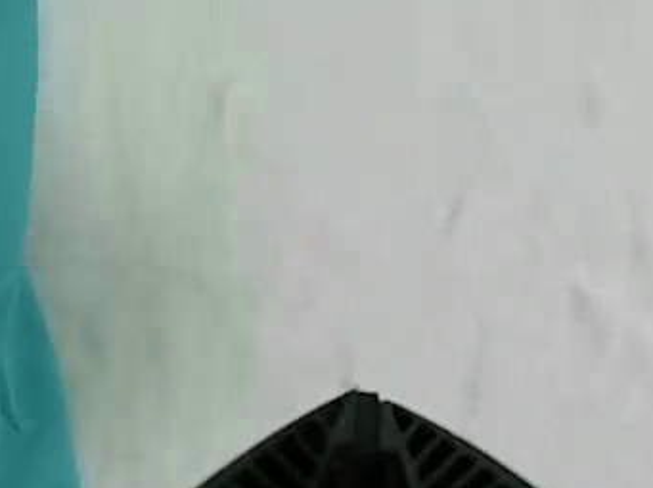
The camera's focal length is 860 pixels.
What depth would a depth sensor at the camera report for pixel x=378, y=307? Roughly is fine. Use a full sentence. Answer: Along the camera's viewing axis, pixel x=378, y=307 is 21 cm out.
Find the distance between pixel x=523, y=4 and the camera. Roughly is fine. Use a full sentence. Answer: Pixel x=523, y=4 is at a depth of 22 cm.
Find the depth of pixel x=368, y=43. Roughly is fine. Use a full sentence. Answer: Measured from the camera, pixel x=368, y=43 is 23 cm away.
What's the depth of pixel x=194, y=408 in this frame? Roughly is fine. Use a full sentence. Answer: The scene depth at pixel x=194, y=408 is 22 cm.
Find the depth of pixel x=236, y=358. Roughly is fine. Use a full sentence. Answer: The depth of pixel x=236, y=358 is 22 cm.
pixel x=341, y=48 further than 13 cm from cam
Answer yes or no. Answer: Yes
Find the distance between pixel x=234, y=265 and the camera. Roughly is fine. Use a full sentence. Answer: Seen from the camera, pixel x=234, y=265 lies at a depth of 22 cm.
Please compute the straight-line distance between pixel x=236, y=358 and pixel x=523, y=4. Roughly is fine. Use a full sentence. Answer: In the real scene, pixel x=236, y=358 and pixel x=523, y=4 are separated by 12 cm, point to point.
